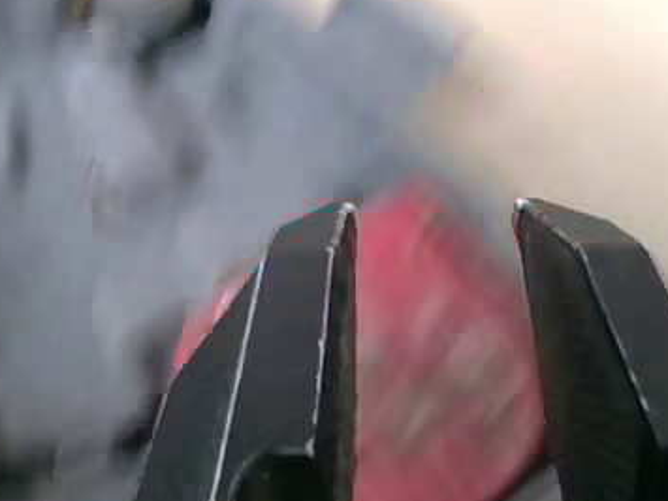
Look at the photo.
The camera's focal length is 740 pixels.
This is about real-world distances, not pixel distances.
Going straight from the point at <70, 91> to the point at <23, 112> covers 1.4 cm.
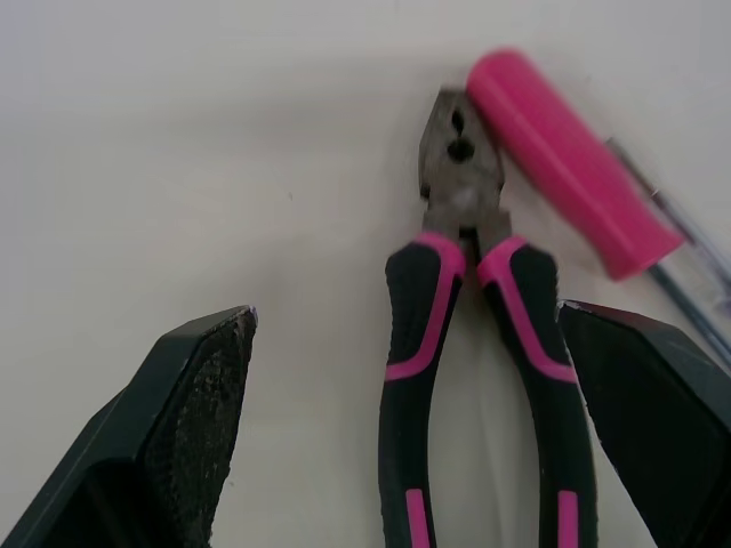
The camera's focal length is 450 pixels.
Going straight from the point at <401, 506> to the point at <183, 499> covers 6.4 cm.
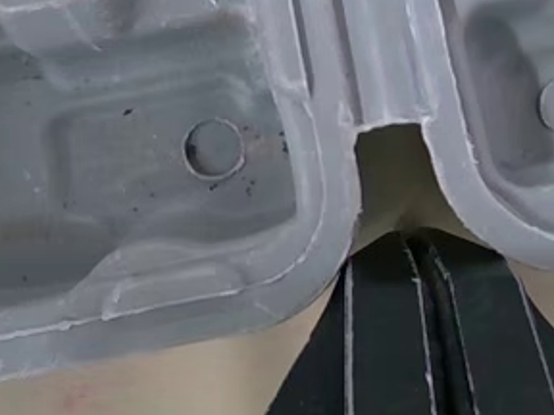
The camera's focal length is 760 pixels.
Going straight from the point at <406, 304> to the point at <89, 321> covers 3.6 cm.
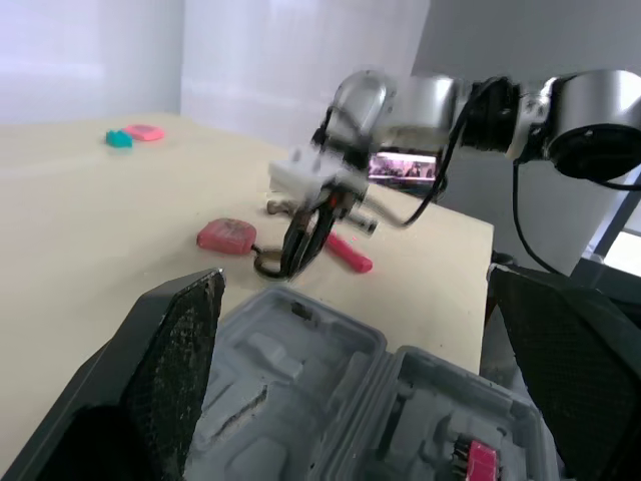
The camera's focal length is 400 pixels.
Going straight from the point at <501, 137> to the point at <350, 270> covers 20.2 cm.
